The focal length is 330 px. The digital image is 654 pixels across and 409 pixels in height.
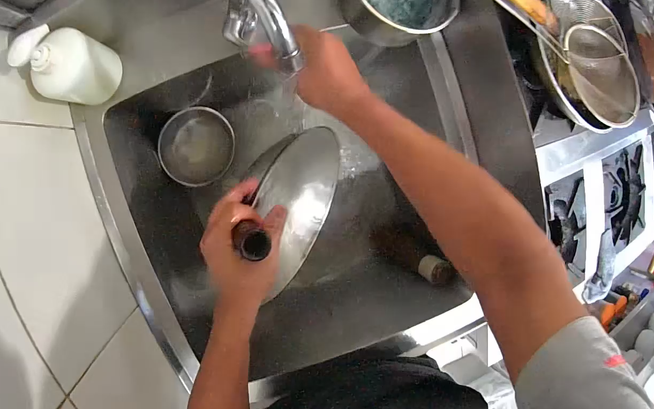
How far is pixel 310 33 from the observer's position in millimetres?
333

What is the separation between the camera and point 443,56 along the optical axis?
0.469 metres

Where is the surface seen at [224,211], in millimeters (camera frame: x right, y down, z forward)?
(-117, 8, 363)

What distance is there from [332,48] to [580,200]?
671 mm

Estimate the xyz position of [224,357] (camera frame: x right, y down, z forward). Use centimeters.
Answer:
(-11.5, 17.6, 33.6)

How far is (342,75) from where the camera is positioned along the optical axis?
339mm

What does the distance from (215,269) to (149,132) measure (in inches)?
15.60

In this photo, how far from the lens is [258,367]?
0.700 m

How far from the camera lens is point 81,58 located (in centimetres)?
27.4

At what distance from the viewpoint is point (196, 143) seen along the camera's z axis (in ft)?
2.240

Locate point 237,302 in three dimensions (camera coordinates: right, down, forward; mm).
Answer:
(-97, 107, 341)

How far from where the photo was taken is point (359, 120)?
342 mm

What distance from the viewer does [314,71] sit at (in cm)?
33.6

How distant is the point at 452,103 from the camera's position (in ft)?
1.604
